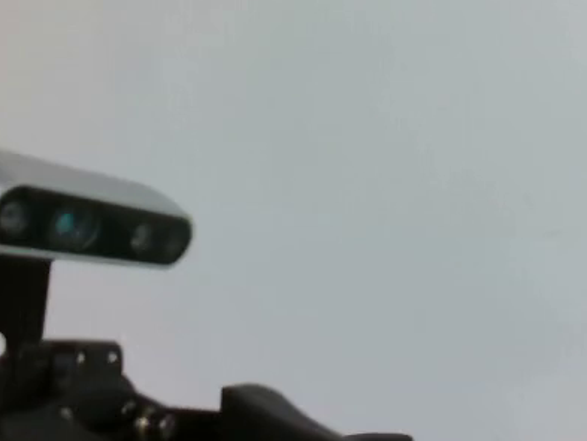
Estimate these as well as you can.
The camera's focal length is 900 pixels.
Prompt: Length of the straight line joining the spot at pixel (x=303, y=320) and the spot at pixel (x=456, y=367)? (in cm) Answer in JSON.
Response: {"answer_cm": 11.2}

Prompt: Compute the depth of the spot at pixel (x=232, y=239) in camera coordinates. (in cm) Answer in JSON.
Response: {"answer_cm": 65.3}

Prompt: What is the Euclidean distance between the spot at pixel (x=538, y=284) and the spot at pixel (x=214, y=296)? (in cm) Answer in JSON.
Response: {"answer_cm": 23.1}

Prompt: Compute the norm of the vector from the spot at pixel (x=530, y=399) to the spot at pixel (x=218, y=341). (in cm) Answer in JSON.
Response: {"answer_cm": 22.6}

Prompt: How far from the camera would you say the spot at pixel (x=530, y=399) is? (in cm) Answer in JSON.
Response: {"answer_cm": 62.1}

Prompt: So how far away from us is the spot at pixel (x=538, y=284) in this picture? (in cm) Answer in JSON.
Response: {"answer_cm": 60.2}

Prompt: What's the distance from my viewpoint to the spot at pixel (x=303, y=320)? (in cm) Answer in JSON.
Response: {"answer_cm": 65.0}

